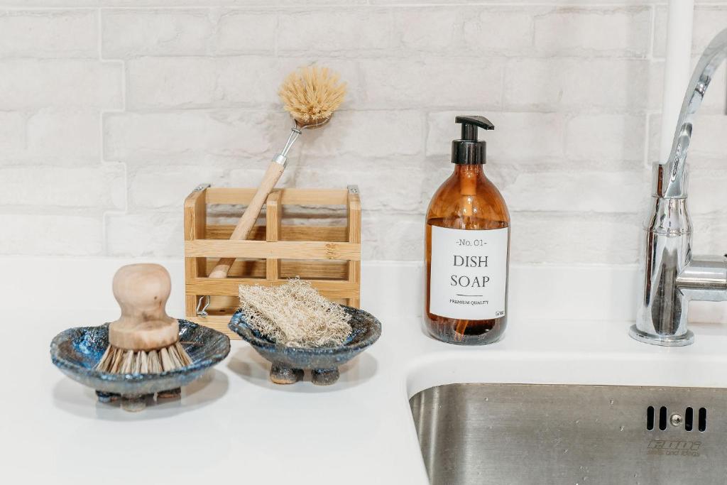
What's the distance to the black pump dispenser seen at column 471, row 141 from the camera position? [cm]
104.4
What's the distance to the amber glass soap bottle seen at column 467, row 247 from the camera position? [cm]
104.5
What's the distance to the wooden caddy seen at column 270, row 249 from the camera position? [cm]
105.2
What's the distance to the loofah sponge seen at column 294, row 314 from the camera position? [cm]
95.9
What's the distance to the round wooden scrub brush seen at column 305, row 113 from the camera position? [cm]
107.2
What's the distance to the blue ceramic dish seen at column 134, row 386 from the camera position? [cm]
88.8
